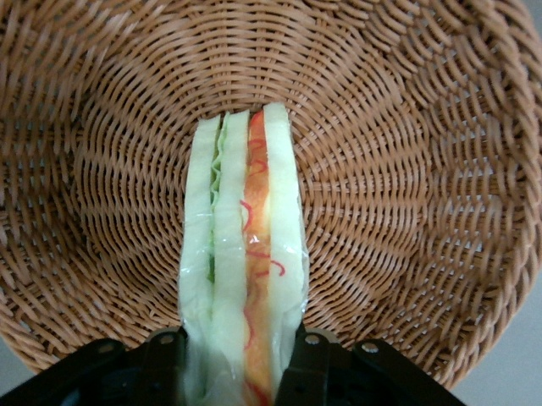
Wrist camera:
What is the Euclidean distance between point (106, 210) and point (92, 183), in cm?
1.7 centimeters
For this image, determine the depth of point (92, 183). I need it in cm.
19.3 centimeters
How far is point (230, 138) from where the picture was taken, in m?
0.157 meters
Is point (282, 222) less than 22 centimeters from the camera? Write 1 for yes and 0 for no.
1
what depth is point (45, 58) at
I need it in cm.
16.1 centimeters
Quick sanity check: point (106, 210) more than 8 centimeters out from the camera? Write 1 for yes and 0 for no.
1
